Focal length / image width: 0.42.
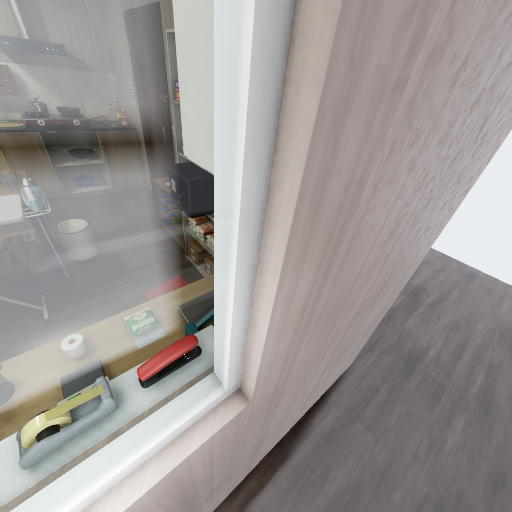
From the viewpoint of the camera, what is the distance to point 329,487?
123.4 cm

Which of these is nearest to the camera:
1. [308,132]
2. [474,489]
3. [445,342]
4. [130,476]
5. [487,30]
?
[308,132]

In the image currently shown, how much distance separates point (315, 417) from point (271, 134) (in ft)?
5.729

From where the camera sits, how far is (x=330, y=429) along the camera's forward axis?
144.5cm

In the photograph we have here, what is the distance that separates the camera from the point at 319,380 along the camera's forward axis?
1.085m

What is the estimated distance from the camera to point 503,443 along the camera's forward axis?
1.486 meters

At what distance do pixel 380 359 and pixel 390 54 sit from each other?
83.76 inches

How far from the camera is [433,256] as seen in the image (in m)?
3.201

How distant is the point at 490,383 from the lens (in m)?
1.803

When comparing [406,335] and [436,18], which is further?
[406,335]

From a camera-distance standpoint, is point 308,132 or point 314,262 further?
point 314,262

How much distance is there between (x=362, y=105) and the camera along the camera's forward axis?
21.7cm

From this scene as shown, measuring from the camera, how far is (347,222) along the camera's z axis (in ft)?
1.103

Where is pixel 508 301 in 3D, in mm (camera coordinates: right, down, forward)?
(2819, 508, 2610)

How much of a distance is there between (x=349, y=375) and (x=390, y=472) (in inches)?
21.17

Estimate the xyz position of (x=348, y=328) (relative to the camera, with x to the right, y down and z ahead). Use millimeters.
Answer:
(330, 258, 833)

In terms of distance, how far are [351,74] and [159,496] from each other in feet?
2.346

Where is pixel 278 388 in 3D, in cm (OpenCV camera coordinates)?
(6.0, 35.2, 62.0)

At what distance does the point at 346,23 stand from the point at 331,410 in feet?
6.082

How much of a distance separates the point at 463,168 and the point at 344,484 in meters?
1.586

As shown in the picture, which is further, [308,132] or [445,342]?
[445,342]

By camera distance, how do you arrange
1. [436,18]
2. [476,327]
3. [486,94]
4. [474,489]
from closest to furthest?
[436,18] → [486,94] → [474,489] → [476,327]

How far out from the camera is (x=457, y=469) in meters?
1.354
